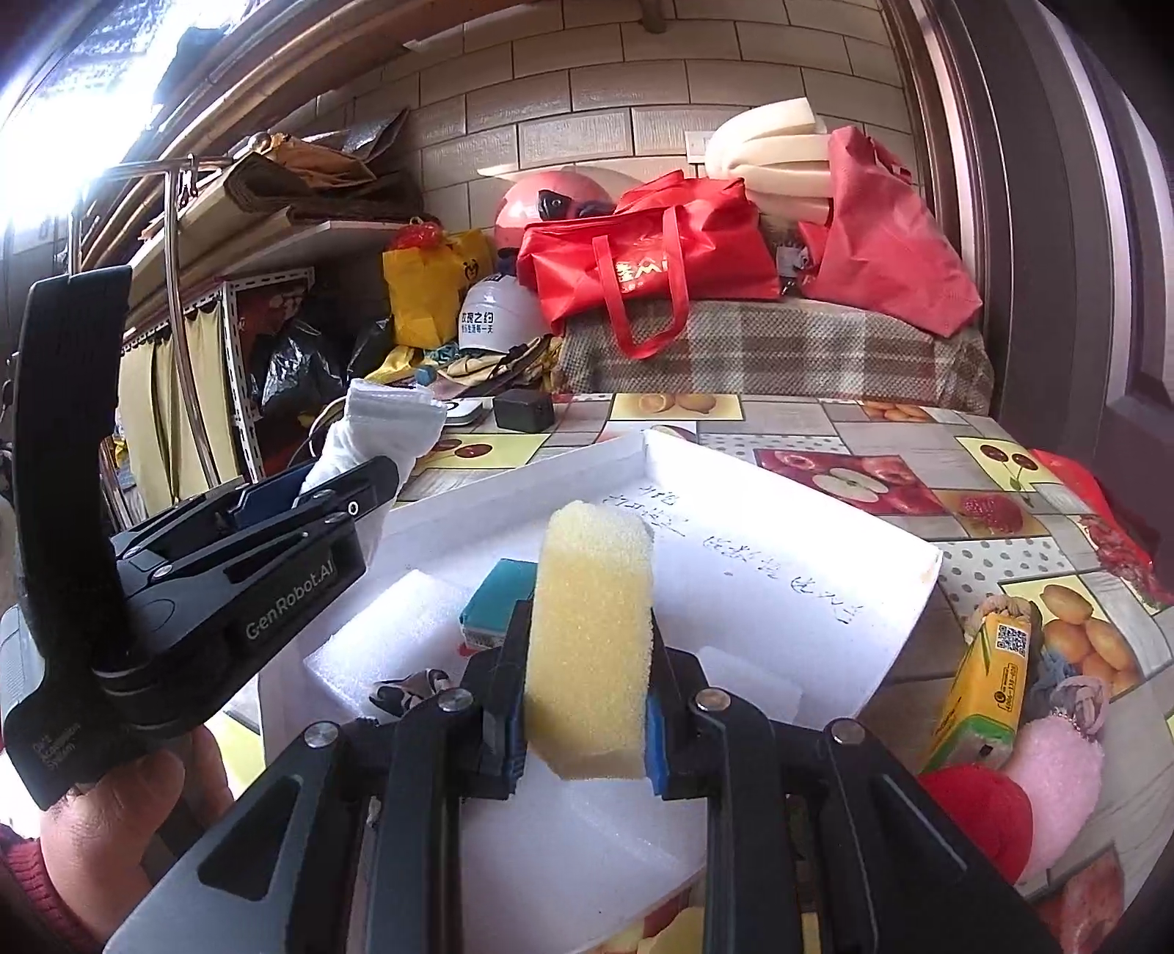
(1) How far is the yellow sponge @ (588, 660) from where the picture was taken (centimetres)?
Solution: 8.5 centimetres
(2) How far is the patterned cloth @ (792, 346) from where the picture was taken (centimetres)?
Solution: 59.7 centimetres
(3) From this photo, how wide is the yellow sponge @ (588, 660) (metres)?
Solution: 0.024 metres
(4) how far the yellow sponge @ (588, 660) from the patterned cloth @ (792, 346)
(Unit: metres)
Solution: 0.654 metres
